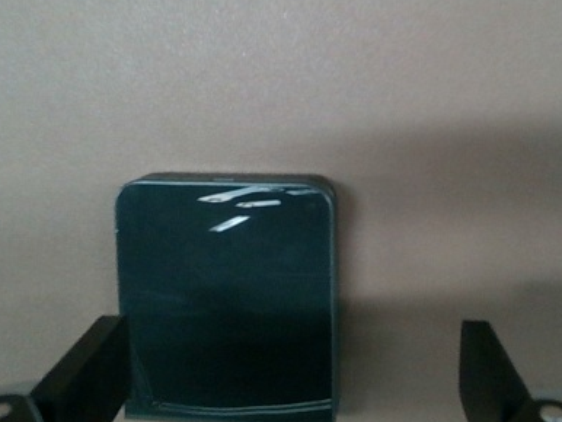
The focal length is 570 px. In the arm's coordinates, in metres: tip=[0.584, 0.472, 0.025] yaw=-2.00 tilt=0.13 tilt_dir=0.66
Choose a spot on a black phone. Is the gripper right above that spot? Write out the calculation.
Black phone: at (233, 303)
Spot straight below the gripper: (309, 311)
Offset right in the picture ~ -0.025 m
Offset up in the picture ~ 0.002 m
Picture right, in the arm's axes = (cos(yaw), sin(yaw)) = (cos(-2.00), sin(-2.00)) = (-0.416, -0.909)
Picture up, in the arm's axes = (-sin(yaw), cos(yaw)) = (0.909, -0.416)
Move = offset right * picture right + offset up * picture up = -0.025 * (-0.416, -0.909) + 0.002 * (0.909, -0.416) = (0.012, 0.022) m
Target = tip + move = (0.584, 0.472) + (0.012, 0.022) = (0.596, 0.494) m
Length of the move = sqrt(0.012**2 + 0.022**2) = 0.025 m
Lined up (within 0.02 m)? 0.025 >= 0.02, so no
